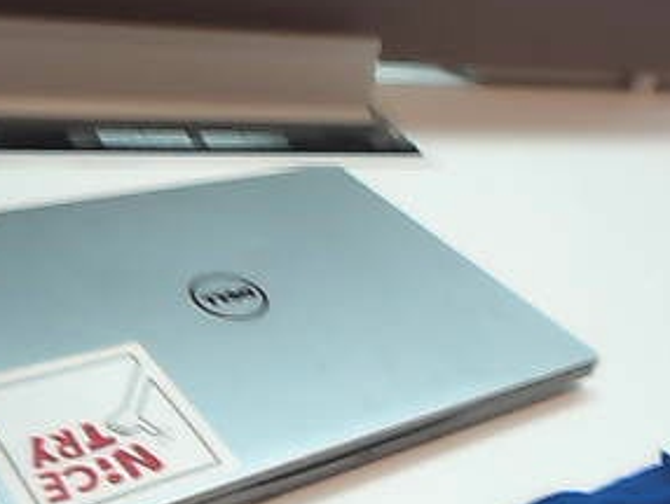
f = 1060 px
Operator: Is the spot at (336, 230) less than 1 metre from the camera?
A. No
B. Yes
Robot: B. Yes
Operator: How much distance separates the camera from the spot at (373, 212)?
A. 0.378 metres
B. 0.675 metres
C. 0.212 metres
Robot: B. 0.675 metres
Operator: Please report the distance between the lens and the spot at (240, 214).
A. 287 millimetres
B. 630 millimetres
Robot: B. 630 millimetres
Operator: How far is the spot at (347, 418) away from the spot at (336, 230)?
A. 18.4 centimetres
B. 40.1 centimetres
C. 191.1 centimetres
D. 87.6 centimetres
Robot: A. 18.4 centimetres
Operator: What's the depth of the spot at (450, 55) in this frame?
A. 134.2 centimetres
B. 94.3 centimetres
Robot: B. 94.3 centimetres
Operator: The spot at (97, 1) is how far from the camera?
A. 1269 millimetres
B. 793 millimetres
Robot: B. 793 millimetres
